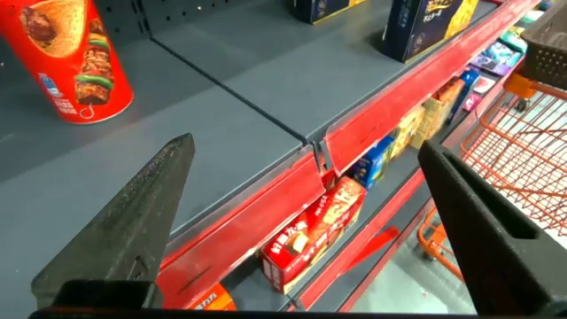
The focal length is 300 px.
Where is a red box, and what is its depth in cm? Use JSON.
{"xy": [294, 249], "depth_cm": 51.5}
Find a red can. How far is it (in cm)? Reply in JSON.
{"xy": [51, 29], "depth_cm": 21.1}
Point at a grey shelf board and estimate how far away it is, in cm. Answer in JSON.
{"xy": [302, 69], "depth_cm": 32.9}
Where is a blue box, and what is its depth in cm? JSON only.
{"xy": [367, 171], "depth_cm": 66.9}
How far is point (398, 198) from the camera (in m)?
0.766
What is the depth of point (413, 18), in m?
0.309
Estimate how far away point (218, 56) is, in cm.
34.7
